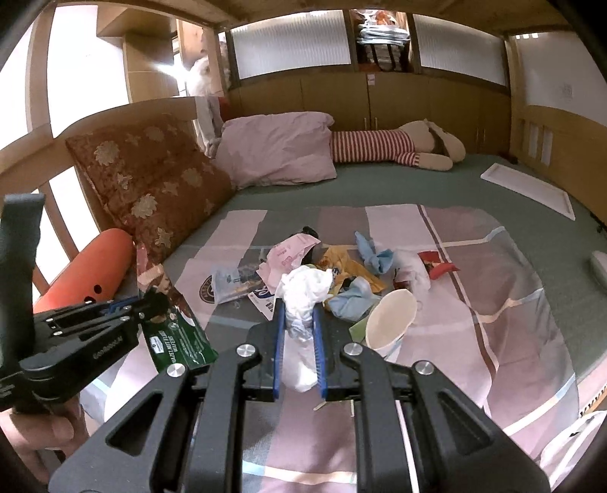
whether the spot at (392, 237) is farther from the viewer than the white paper cup
Not visible? Then just say 'null'. -> Yes
The spot at (408, 134) — depth in cm? Just the number. -> 90.4
